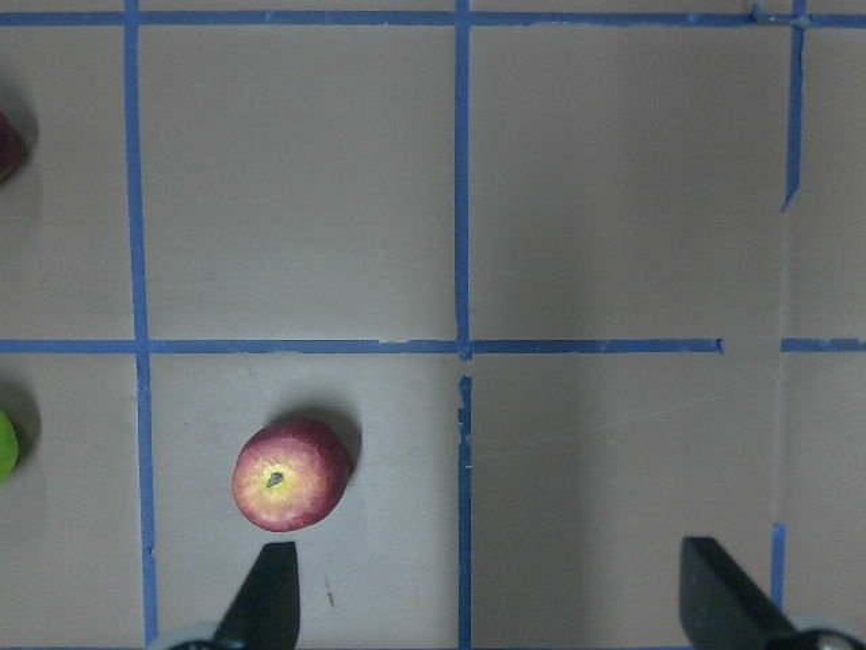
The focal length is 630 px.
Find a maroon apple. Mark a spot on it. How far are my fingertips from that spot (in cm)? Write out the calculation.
Where the fingertips would meet: pixel (485, 552), depth ≈ 16.0 cm
Maroon apple: pixel (292, 467), depth ≈ 41.8 cm
Forward = object depth − fingertip depth = 41.8 − 16.0 = 25.8 cm
Right of the fingertips ≈ -10.8 cm
Down from the fingertips ≈ 3.6 cm
Total distance = √(forward² + right² + down²) = √(25.8² + (-10.8)² + 3.6²) = 28.2 cm
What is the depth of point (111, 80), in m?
0.449
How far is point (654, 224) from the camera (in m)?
0.459
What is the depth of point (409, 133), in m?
0.453
